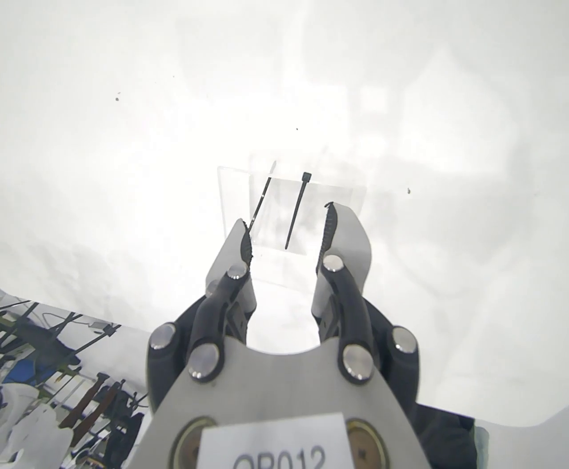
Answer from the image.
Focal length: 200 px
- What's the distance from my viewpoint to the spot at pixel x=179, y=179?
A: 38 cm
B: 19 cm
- B
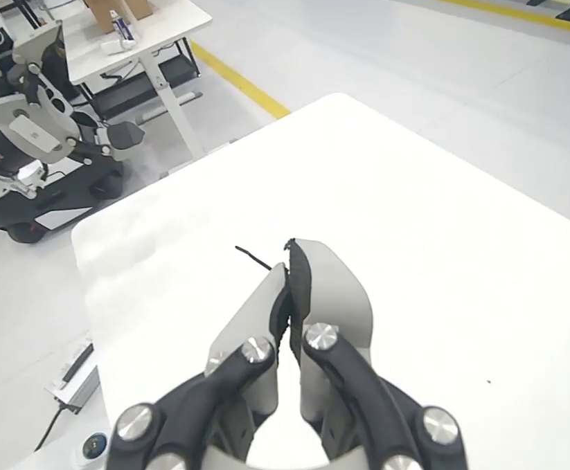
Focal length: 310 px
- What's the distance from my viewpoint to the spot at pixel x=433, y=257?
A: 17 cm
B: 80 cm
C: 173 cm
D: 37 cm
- D
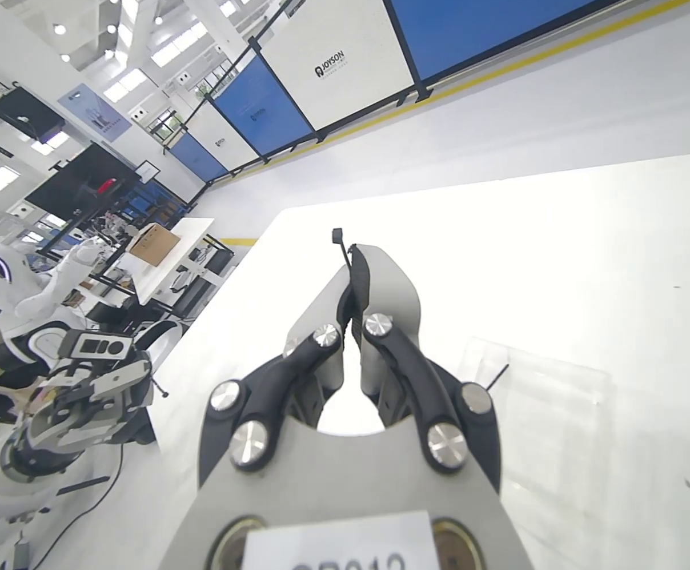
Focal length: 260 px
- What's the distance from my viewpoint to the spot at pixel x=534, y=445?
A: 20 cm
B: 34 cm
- A
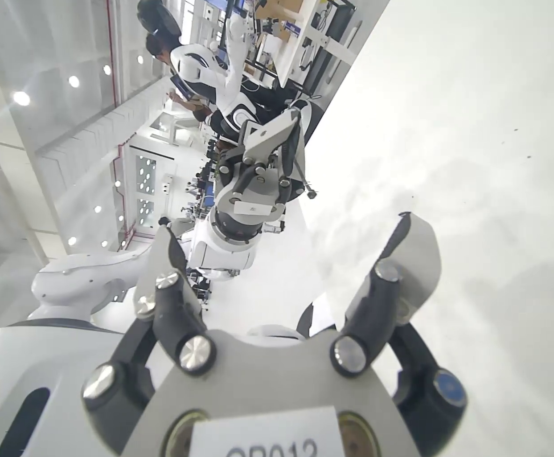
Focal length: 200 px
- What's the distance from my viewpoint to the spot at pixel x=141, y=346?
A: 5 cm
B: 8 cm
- B
